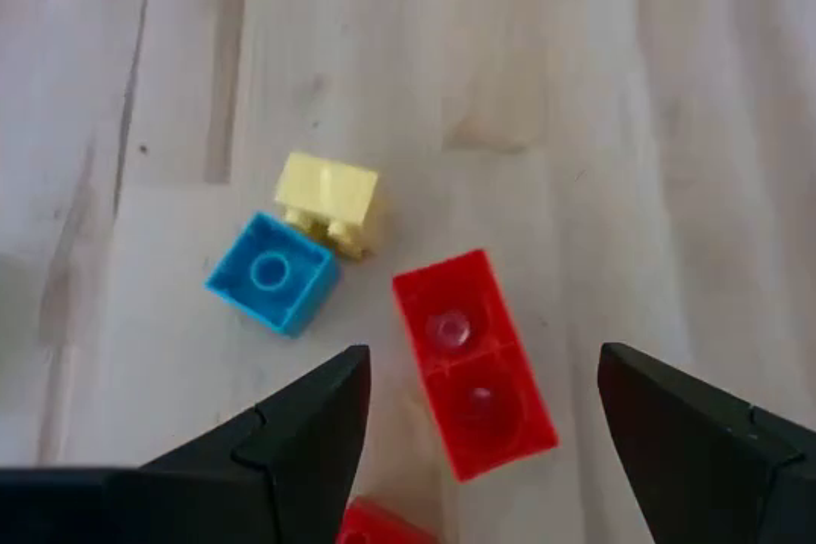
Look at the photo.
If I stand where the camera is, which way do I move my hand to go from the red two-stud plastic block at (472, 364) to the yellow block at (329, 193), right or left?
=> left
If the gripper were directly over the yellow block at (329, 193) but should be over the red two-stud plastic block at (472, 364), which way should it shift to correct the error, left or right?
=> right
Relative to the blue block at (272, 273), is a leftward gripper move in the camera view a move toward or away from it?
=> toward
